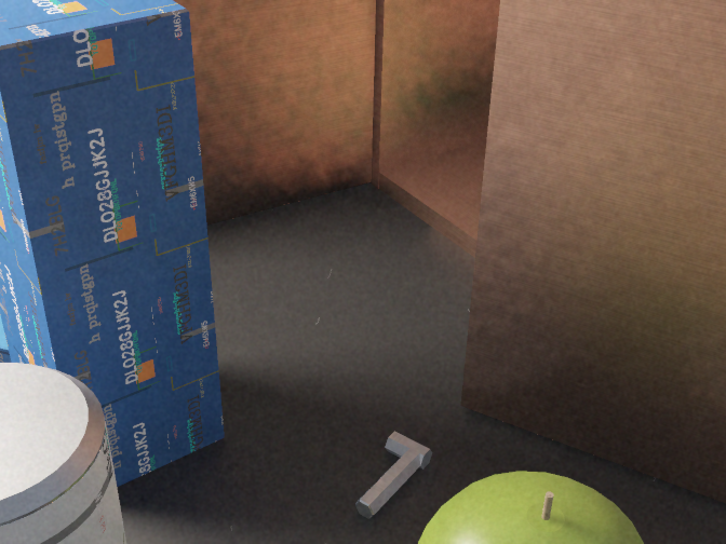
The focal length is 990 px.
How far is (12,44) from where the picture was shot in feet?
1.01

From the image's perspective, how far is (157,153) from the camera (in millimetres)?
356

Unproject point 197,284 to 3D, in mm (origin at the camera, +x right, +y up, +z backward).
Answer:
(-66, -5, -396)

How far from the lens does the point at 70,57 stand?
320 millimetres

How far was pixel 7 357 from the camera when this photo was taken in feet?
1.51

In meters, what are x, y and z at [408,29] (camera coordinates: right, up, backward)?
(0.027, 0.145, -0.590)

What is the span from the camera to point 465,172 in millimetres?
636

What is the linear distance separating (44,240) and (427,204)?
11.69 inches

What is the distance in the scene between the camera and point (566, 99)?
361 millimetres

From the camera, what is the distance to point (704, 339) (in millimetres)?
382

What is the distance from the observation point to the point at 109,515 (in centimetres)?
29.0

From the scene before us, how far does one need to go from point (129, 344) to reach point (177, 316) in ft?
0.07

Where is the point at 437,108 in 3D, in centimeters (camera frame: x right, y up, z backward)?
(4.8, 10.5, -63.5)

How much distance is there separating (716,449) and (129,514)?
24.4 cm

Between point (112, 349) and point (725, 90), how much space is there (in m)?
0.24

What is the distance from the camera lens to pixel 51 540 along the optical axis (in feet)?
0.88
